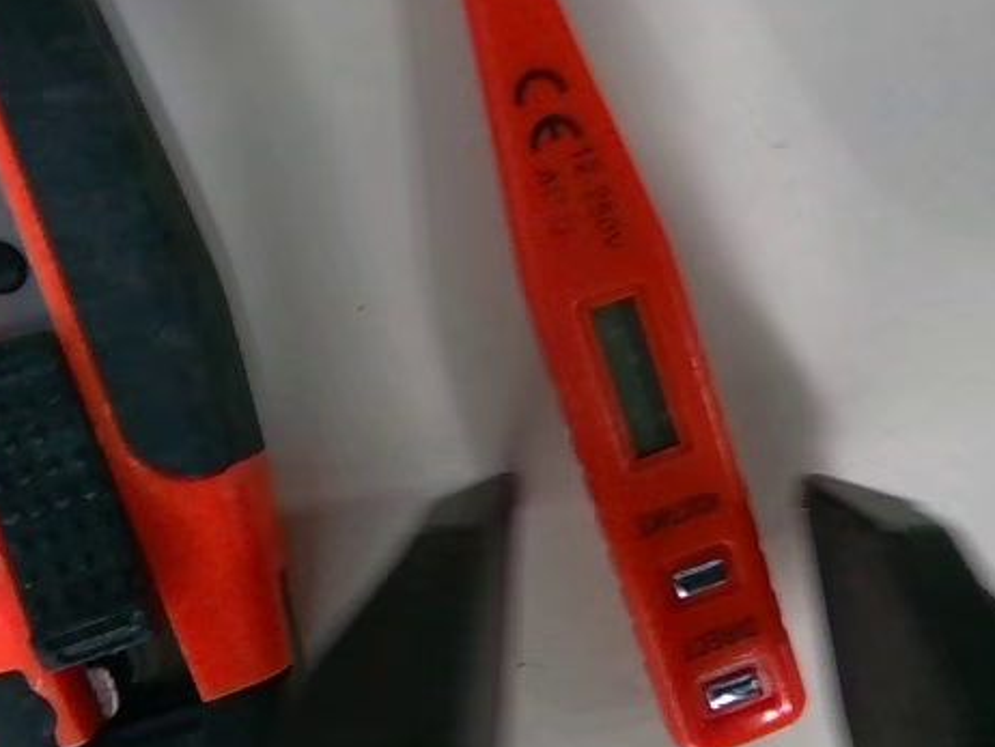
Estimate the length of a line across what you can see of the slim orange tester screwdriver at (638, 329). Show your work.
Actual size ≈ 1.7 cm
Edge pixels: (548, 360), (693, 312)
Apparent size = √((693 − 548)² + (360 − 312)²) = 153 px
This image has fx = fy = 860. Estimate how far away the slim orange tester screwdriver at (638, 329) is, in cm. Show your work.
Depth = focal length × actual size ÷ apparent size = 860 × 1.7 ÷ 153 = 9.6 cm
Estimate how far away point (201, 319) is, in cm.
8.7
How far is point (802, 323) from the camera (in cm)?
10.5
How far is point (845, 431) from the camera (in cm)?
10.8
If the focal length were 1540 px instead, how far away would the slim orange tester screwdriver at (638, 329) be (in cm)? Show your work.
Depth = focal length × actual size ÷ apparent size = 1540 × 1.7 ÷ 153 = 17.1 cm
